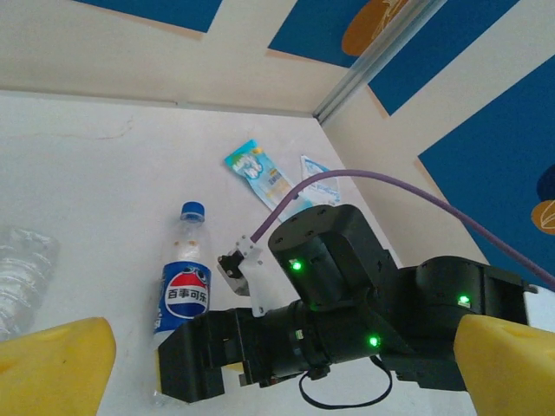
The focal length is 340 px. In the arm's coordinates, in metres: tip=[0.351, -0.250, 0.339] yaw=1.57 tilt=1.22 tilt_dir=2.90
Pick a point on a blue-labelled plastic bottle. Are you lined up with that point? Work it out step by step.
Blue-labelled plastic bottle: at (185, 290)
Spot straight below the gripper: below the picture
Offset right in the picture ≈ 0.045 m
Offset up in the picture ≈ 0.132 m
Picture right, in the arm's axes = (cos(yaw), sin(yaw)) = (cos(1.57), sin(1.57)) = (0.001, 1.000)
Picture up, in the arm's axes = (-sin(yaw), cos(yaw)) = (-1.000, 0.001)
Move = offset right * picture right + offset up * picture up = 0.045 * (0.001, 1.000) + 0.132 * (-1.000, 0.001) = (-0.132, 0.045) m
New position = tip + move = (0.351, -0.250) + (-0.132, 0.045) = (0.219, -0.205) m
Length of the move = sqrt((-0.132)^2 + 0.045^2) = 0.139 m
Lined up (within 0.02 m)? 0.139 >= 0.02, so no
